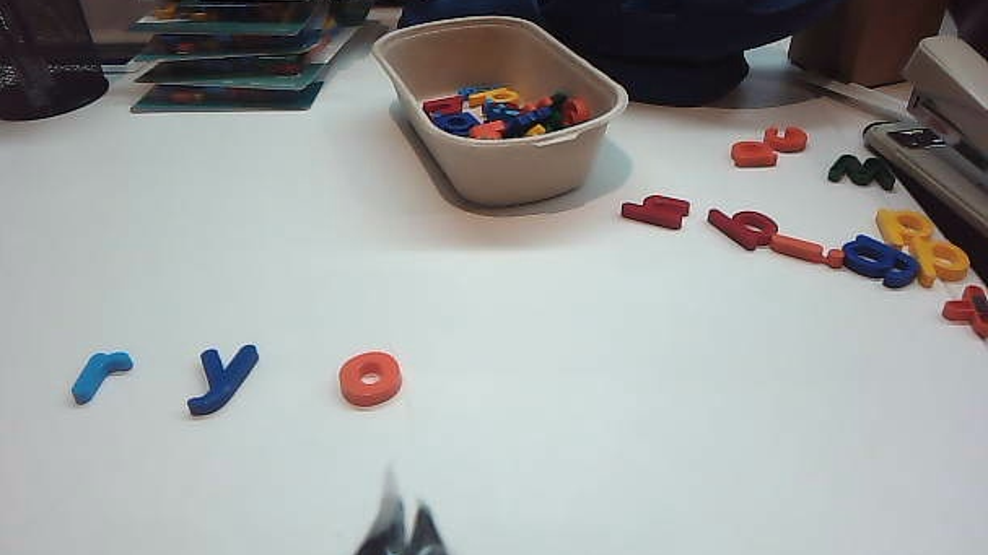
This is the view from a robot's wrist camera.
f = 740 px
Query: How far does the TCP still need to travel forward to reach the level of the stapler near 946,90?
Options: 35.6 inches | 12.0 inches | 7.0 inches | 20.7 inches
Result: 12.0 inches
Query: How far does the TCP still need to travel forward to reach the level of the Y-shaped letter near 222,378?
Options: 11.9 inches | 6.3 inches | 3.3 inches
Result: 6.3 inches
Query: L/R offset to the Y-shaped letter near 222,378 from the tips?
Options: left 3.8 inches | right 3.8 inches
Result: left 3.8 inches
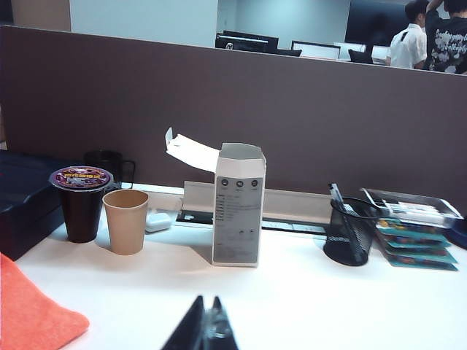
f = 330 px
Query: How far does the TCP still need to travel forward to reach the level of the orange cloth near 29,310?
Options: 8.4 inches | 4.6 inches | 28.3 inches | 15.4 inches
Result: 8.4 inches
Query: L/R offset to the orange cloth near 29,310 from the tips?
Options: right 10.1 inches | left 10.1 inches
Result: left 10.1 inches
